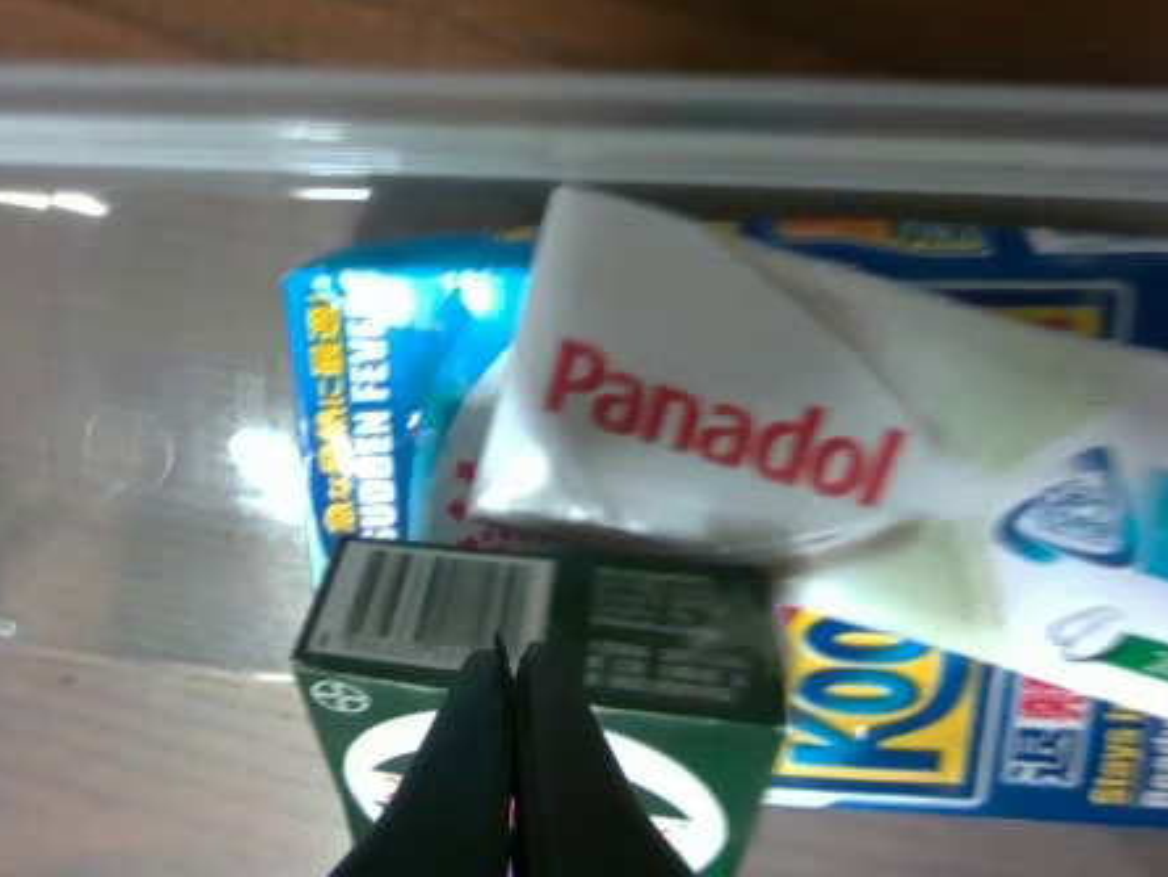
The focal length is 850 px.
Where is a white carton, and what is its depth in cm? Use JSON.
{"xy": [1053, 500], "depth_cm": 12.1}
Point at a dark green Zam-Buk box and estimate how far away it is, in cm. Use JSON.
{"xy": [662, 626], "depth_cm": 11.8}
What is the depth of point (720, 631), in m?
0.118
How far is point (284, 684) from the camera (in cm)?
20.1
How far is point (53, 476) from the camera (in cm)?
19.2
